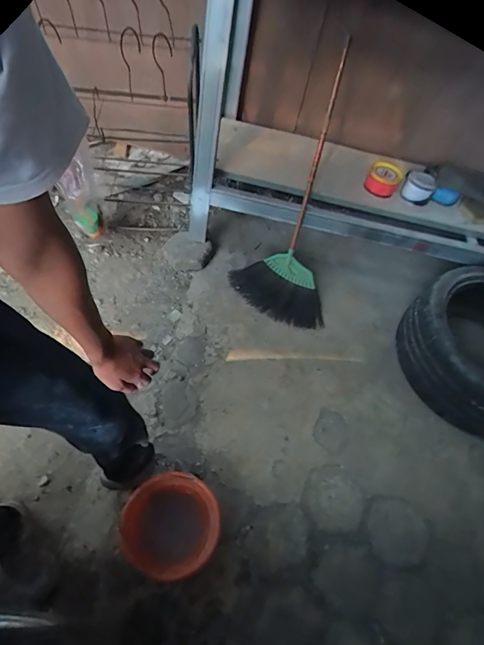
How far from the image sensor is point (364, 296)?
4.903ft

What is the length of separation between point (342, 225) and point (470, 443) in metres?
0.87

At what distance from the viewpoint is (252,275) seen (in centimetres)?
159.8

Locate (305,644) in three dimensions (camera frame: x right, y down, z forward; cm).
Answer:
(16.3, 83.3, 99.4)

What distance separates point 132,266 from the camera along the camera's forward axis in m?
1.66

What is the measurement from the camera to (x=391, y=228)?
55.16 inches

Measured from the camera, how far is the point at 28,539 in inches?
41.68

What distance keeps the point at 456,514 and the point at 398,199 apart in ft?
3.54

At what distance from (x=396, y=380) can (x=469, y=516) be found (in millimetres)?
472

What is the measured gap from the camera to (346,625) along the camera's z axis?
101.3cm

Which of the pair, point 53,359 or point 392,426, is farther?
point 392,426

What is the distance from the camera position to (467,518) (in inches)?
45.57

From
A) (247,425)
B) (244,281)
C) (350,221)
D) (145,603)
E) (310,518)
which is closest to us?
(145,603)

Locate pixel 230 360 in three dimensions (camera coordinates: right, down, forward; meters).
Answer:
(-0.044, 0.138, 1.403)

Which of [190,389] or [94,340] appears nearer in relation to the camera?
[94,340]

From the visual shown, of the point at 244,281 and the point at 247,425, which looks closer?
the point at 247,425

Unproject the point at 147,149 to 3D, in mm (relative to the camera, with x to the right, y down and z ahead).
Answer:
(-463, -844, 1878)

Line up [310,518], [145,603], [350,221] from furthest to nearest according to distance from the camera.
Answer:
[350,221], [310,518], [145,603]

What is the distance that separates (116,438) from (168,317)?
0.81 m

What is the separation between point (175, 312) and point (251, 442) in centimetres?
60.3

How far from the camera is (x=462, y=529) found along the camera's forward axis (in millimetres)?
1153

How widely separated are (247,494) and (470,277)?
42.15 inches

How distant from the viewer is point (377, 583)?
1.04m
